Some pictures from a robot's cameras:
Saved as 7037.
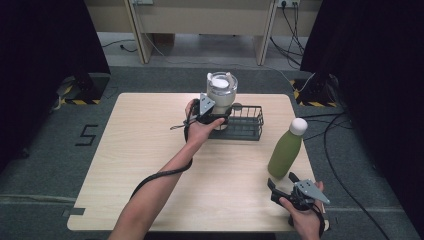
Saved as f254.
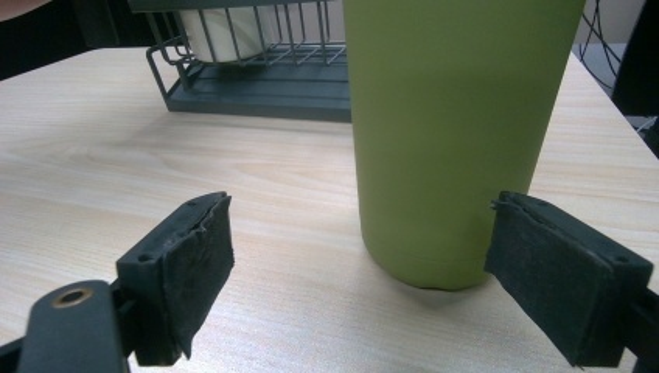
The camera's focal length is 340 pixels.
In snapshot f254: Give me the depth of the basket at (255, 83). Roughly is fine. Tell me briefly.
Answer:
0.33 metres, roughly.
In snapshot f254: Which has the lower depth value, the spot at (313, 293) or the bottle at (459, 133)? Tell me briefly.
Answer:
The bottle at (459, 133) is closest.
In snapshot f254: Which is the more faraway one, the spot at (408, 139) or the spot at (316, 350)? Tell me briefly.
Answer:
I think the spot at (316, 350).
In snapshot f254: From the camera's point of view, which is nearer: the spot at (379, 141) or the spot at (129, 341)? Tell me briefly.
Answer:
The spot at (129, 341) is the nearer one.
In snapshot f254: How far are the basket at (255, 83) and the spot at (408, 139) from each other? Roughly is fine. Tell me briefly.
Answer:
The distance is about 0.26 metres.
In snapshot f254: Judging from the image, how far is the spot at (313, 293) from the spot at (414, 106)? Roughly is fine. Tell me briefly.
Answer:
My estimate is 0.10 metres.
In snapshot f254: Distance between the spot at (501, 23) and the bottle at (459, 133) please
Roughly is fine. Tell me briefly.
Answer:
Roughly 0.03 metres in a straight line.
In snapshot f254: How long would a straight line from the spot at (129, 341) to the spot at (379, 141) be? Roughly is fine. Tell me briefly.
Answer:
Somewhere around 0.09 metres.
